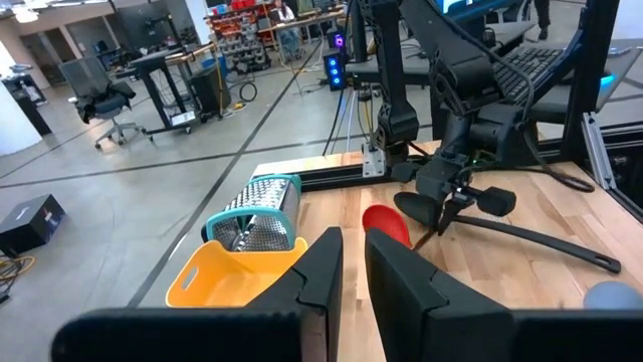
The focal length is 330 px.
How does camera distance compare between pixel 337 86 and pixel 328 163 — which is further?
pixel 337 86

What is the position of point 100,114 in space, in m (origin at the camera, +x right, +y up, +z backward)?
(-2.657, 0.832, -3.834)

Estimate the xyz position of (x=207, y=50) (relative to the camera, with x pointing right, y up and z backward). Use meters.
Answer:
(-1.540, 1.755, -4.264)

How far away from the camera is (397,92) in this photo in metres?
0.65

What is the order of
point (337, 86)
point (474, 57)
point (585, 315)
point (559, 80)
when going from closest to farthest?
point (585, 315) < point (474, 57) < point (559, 80) < point (337, 86)

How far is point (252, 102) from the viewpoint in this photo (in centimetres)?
474.9

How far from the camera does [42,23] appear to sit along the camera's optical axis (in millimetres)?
4816

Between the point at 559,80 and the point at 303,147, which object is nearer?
the point at 559,80

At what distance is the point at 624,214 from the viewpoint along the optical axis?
52.7cm

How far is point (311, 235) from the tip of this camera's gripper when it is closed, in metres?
0.55

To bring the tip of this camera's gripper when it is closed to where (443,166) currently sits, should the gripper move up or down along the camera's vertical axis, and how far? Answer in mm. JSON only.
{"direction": "up", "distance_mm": 45}

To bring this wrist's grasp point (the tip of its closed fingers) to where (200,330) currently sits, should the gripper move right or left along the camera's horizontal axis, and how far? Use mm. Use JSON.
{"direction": "left", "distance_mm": 24}

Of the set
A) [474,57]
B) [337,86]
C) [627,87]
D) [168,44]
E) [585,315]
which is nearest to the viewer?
[585,315]

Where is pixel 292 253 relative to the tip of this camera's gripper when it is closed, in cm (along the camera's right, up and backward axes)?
(-6.2, -9.5, -42.6)

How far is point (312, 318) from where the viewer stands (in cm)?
4.4

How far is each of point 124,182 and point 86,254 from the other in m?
1.15

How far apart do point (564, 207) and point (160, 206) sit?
2834 millimetres

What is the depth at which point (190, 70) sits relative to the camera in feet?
13.61

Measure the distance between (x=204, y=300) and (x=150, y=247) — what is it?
6.691 ft

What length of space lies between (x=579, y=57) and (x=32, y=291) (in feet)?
9.83

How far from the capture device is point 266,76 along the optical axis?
5516 millimetres

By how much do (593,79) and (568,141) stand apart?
126mm

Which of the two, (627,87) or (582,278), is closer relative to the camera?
(582,278)

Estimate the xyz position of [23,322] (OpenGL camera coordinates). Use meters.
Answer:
(-1.770, -0.812, -1.900)

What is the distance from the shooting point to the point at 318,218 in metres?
0.70

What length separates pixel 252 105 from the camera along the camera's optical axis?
460.2 cm

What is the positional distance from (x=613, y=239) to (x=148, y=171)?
3.73 meters
